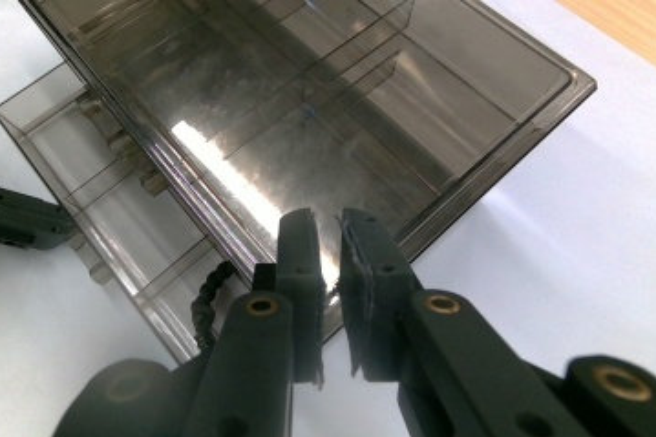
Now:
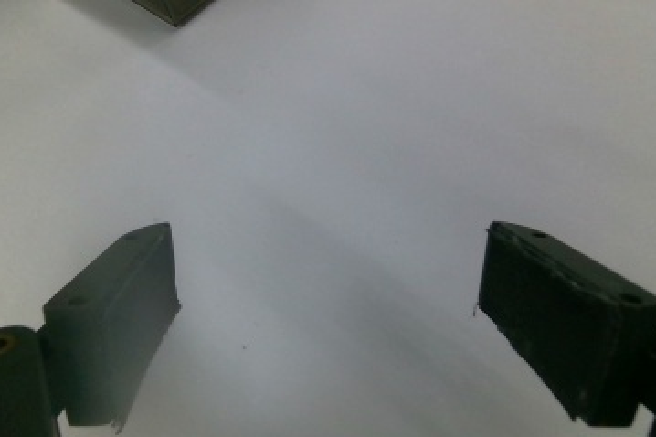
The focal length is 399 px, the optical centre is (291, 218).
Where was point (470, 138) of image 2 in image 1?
out of view
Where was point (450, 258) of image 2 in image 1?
out of view
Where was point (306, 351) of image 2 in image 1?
out of view
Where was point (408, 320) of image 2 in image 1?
out of view
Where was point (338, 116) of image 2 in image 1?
out of view
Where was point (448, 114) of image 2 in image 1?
out of view
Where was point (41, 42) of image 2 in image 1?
[156, 336]
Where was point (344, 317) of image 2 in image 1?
out of view
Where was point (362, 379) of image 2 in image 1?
out of view
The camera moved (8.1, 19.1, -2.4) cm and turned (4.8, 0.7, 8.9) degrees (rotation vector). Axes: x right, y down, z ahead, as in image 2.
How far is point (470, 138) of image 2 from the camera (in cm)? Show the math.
In image 1: out of view, so can't triangulate
Depth by eye ≈ 17.4 cm
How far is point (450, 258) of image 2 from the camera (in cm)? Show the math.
In image 1: out of view, so can't triangulate
Depth by eye ≈ 15.3 cm
